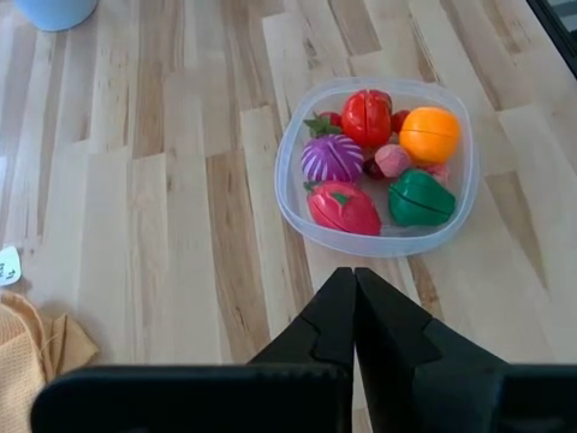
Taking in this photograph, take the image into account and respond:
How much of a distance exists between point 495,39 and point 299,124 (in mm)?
244

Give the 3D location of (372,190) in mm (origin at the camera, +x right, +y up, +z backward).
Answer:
(81, 25, -370)

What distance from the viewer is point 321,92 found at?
43.3 centimetres

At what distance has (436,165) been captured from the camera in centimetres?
34.6

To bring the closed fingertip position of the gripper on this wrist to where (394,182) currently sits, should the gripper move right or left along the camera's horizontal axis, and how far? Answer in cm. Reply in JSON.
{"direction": "right", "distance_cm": 7.3}

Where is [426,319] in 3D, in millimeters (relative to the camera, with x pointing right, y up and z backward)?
(26, -19, -71)

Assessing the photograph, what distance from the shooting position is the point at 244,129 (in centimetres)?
43.1

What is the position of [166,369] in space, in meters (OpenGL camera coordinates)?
(-0.011, -0.014, -0.036)

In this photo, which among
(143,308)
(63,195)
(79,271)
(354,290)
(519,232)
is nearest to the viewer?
(354,290)

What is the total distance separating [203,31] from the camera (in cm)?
50.9

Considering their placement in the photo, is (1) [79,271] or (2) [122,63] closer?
(1) [79,271]

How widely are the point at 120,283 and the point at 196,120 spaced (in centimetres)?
19.1

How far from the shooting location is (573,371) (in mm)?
33

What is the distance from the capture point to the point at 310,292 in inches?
13.53

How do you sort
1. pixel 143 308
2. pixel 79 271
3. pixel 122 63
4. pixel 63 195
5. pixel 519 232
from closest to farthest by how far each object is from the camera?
pixel 519 232, pixel 143 308, pixel 79 271, pixel 63 195, pixel 122 63

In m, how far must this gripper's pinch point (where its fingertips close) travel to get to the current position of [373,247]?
0.230

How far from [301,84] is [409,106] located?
0.124m

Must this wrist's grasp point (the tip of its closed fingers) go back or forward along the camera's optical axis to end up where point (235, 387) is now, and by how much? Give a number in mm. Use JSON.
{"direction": "back", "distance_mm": 73}

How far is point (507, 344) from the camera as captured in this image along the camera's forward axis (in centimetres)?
29.5

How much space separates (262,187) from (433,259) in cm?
17.9

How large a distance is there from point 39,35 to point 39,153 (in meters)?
0.205

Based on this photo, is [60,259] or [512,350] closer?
[512,350]

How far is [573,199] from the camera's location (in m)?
0.330

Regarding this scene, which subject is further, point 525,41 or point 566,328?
point 525,41

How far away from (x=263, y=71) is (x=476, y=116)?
9.61 inches

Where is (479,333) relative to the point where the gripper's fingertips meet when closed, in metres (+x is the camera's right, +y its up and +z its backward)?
(0.135, -0.076, -0.194)

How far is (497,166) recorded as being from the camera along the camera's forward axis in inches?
14.06
